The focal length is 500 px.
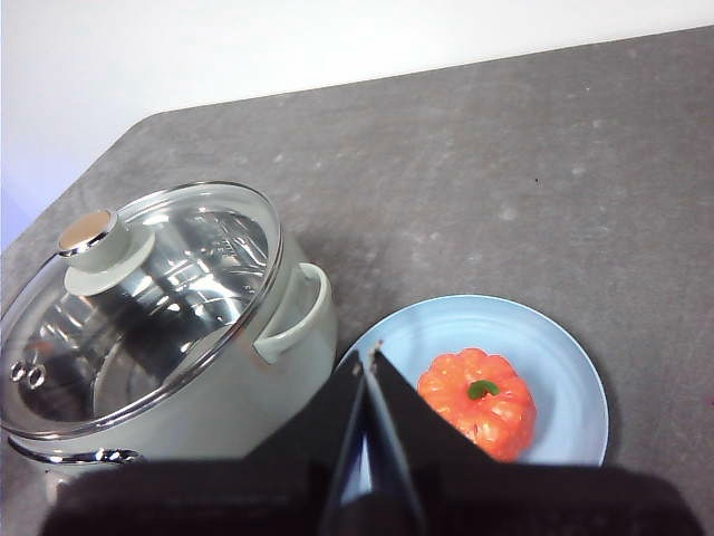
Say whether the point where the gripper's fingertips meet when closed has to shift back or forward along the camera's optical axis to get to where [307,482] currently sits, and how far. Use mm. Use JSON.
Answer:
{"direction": "back", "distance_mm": 77}

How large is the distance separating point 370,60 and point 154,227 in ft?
1.643

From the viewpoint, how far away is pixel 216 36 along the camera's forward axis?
2.771ft

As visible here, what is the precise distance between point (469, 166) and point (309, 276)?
29.6 cm

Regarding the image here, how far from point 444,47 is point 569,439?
604mm

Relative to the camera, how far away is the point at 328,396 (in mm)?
100

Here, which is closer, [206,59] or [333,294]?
[333,294]

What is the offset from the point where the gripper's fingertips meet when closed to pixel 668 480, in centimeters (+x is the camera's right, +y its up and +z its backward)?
(18.2, -10.3, -16.9)

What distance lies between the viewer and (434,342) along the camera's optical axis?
42.0 cm

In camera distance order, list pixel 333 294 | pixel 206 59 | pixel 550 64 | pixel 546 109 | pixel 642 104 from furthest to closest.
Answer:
pixel 206 59 > pixel 550 64 > pixel 546 109 > pixel 642 104 > pixel 333 294

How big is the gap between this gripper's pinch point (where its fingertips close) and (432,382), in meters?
0.209

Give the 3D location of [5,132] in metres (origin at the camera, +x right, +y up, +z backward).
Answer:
(-0.839, 0.312, -1.169)

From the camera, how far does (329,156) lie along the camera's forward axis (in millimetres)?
689

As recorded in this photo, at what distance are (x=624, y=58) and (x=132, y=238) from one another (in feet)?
1.994

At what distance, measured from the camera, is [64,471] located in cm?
31.4

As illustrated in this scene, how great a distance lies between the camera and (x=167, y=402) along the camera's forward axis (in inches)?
11.61

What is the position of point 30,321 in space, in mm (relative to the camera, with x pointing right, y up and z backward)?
(-258, -42, -389)

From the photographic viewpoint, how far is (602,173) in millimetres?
500

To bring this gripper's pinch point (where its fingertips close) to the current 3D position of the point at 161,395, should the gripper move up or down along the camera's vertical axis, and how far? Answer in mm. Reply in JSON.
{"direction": "down", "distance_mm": 49}

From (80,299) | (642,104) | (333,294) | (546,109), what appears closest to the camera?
(80,299)

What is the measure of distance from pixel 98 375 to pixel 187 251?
12.4 cm

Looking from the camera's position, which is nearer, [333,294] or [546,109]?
[333,294]

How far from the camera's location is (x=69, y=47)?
94.3 cm

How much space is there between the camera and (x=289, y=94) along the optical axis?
2.896ft

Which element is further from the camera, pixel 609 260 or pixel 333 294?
pixel 333 294

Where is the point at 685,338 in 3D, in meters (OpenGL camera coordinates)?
(0.227, -0.051, -0.359)

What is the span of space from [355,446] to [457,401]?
22.8 cm
